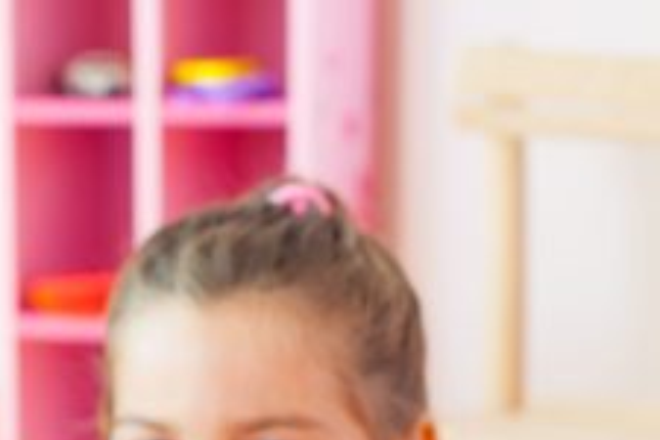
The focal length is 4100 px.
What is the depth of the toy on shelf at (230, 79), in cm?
266.6
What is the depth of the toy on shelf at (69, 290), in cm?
279.5
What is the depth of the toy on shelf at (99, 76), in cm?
276.4
